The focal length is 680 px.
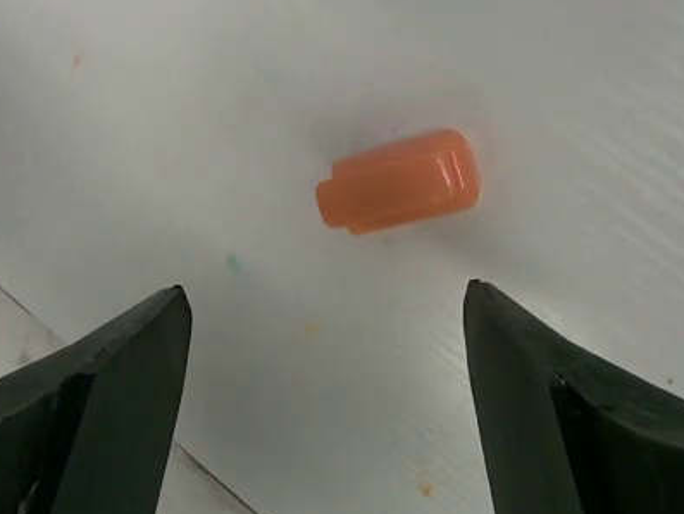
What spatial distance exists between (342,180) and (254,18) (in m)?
0.061

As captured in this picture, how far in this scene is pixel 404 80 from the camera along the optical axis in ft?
0.649

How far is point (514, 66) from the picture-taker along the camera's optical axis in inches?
7.33

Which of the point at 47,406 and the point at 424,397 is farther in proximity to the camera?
the point at 424,397

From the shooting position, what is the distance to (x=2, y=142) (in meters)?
0.257

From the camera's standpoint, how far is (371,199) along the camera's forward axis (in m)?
0.196

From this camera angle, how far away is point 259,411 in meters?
0.242

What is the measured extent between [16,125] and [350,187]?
14.0cm

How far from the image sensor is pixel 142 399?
118mm

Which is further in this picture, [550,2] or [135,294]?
[135,294]

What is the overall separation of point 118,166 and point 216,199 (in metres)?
0.041

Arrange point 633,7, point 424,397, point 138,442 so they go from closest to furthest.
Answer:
point 138,442 < point 633,7 < point 424,397

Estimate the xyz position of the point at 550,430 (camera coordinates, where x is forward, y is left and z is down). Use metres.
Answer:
(0.088, -0.027, 0.022)

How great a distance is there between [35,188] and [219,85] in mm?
90

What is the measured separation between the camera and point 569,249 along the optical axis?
0.192m

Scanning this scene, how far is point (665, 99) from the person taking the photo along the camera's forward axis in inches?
6.88

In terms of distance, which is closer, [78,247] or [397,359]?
[397,359]

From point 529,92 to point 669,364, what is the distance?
0.279 feet

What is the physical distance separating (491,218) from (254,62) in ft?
0.291

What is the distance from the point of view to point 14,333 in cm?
27.7

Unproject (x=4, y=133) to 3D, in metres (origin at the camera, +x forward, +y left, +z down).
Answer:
(0.256, 0.128, -0.047)

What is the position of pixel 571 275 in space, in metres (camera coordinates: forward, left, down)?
(0.194, -0.065, 0.005)

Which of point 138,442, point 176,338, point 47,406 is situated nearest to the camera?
point 47,406
